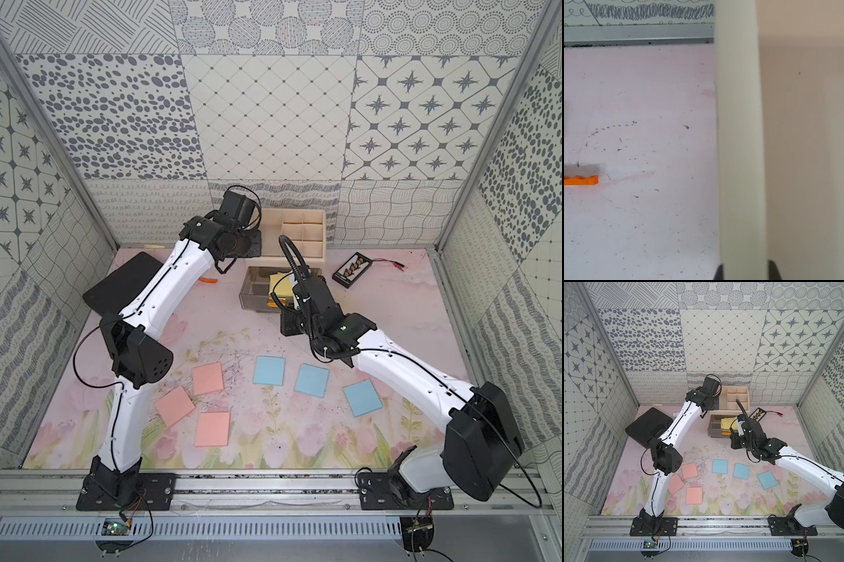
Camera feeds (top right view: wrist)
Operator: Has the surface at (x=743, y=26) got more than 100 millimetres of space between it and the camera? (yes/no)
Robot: No.
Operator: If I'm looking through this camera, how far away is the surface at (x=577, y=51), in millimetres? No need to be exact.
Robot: 371
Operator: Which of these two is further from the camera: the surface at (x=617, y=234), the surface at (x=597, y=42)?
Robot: surface at (x=597, y=42)
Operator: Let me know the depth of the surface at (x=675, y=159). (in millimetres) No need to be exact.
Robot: 340
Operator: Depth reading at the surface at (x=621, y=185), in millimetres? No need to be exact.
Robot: 338
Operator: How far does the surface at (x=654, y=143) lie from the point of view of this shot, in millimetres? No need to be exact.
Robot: 345
